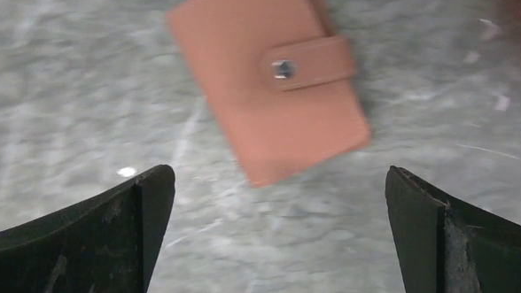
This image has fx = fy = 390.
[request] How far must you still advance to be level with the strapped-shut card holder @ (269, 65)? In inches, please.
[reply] approx. 2.6 inches
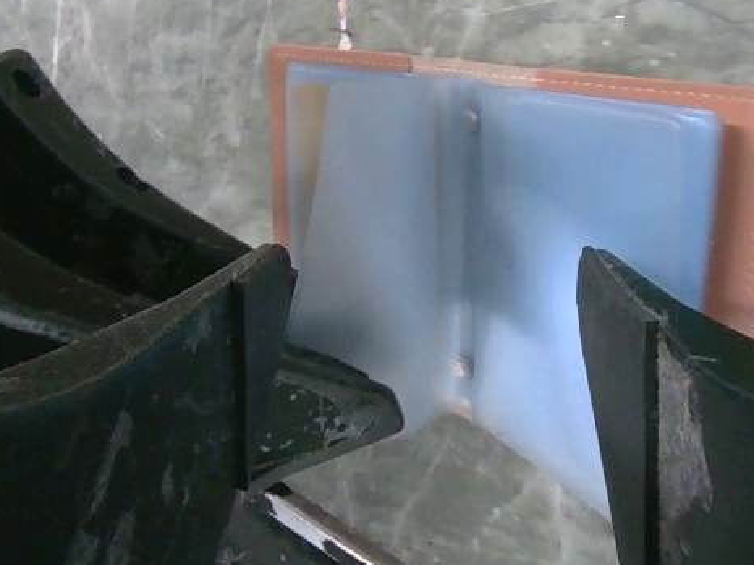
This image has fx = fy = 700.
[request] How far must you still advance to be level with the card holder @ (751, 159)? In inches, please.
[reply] approx. 0.7 inches
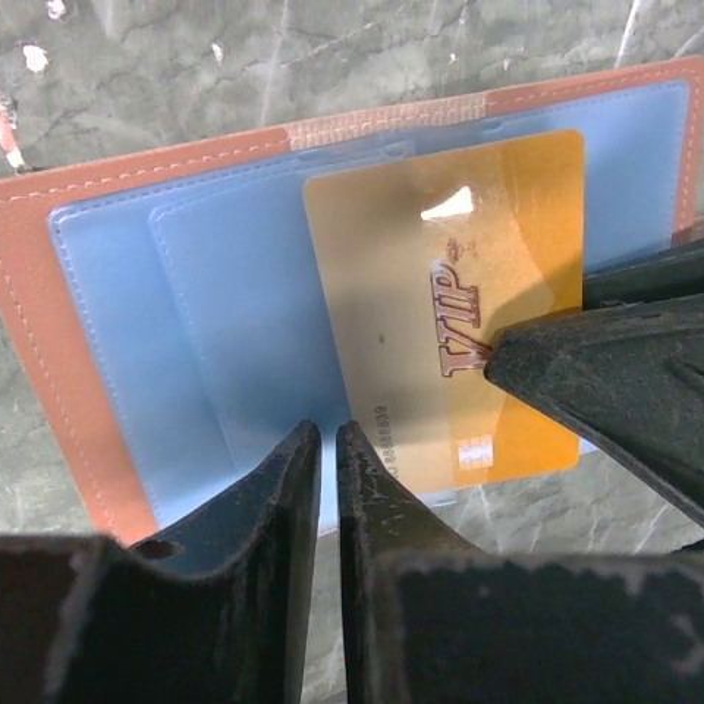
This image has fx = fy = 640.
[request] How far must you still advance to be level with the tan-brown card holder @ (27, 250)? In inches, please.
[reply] approx. 0.3 inches
